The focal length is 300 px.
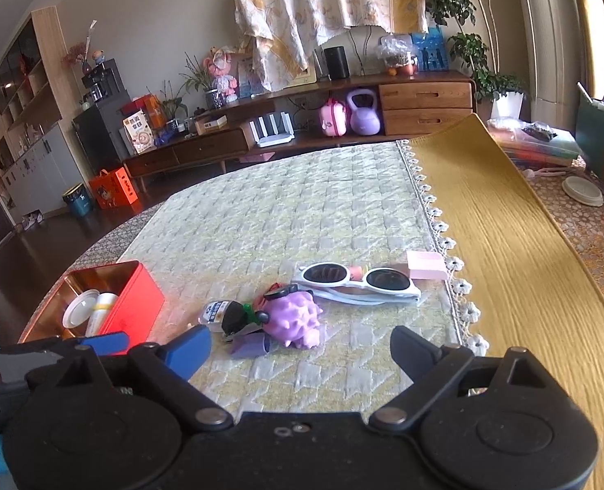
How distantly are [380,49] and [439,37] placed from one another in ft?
1.289

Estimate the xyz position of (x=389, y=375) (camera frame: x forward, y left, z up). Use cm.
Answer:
(21.8, -6.9, -10.3)

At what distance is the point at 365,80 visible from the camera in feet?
4.791

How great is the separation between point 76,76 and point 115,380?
3229 mm

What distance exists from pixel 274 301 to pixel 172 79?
7.573ft

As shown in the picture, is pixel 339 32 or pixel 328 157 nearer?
pixel 328 157

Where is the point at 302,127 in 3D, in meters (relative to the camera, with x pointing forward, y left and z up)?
(1.898, -0.001, 0.772)

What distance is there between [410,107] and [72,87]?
2923mm

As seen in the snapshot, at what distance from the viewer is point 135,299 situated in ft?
1.001

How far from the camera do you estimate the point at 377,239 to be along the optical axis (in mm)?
358

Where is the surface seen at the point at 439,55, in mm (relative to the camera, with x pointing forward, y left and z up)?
(1393, -793, 1117)

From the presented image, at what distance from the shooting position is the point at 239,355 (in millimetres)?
260

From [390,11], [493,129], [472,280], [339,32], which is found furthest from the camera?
[339,32]

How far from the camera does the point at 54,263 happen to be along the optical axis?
1.800 metres

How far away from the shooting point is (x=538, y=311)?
0.711 feet

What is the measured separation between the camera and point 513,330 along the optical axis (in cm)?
21.2

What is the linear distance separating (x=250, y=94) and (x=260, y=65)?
25.1 cm

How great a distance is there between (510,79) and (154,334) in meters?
1.818

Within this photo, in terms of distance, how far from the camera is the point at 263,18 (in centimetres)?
142.0

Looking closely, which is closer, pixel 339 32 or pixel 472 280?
pixel 472 280

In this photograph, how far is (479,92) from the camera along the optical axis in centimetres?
121.0

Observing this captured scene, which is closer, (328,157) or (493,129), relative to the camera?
(493,129)

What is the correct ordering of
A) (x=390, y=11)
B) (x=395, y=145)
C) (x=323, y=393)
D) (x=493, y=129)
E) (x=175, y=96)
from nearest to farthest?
(x=323, y=393) < (x=493, y=129) < (x=395, y=145) < (x=390, y=11) < (x=175, y=96)
